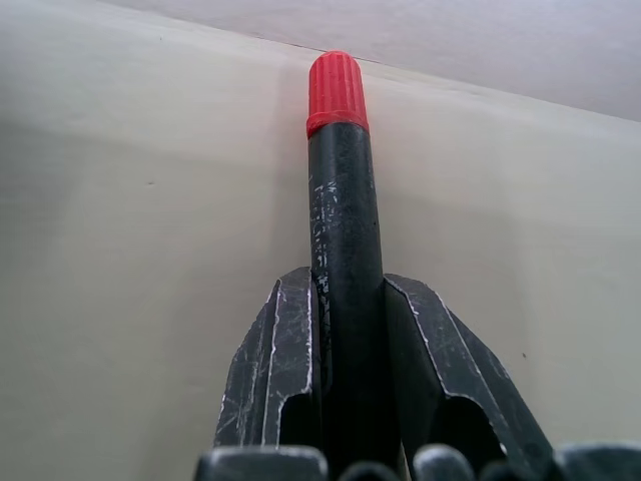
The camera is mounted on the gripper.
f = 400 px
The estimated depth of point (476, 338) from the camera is 2.7 inches.
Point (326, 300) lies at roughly 3.4 inches from the camera.
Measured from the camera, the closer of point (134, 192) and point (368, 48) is point (134, 192).
